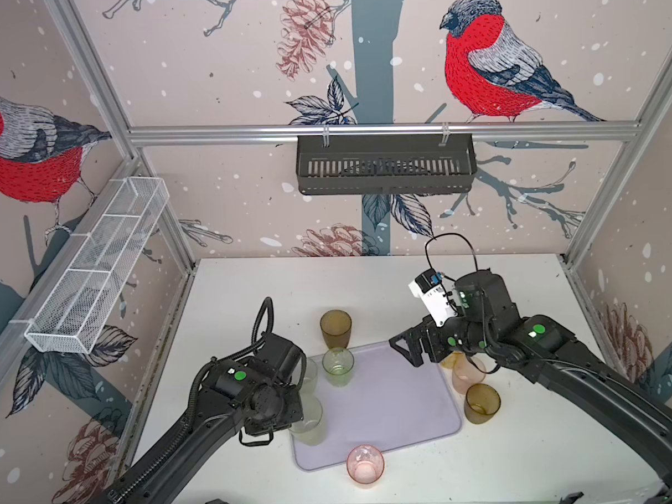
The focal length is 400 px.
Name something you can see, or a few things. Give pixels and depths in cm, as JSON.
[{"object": "brown textured short glass", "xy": [481, 402], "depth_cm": 89.9}, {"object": "white wire mesh shelf", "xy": [73, 314], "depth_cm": 71.5}, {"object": "pink clear glass", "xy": [365, 466], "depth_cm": 83.8}]
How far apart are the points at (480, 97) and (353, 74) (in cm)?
29.3
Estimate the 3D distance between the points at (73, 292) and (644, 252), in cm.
121.0
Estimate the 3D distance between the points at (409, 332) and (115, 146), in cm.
81.6
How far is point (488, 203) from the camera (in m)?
1.13
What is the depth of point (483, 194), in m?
1.10
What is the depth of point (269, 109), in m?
0.93
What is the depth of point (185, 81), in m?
0.89
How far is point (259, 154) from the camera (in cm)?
101.5
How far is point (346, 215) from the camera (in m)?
1.16
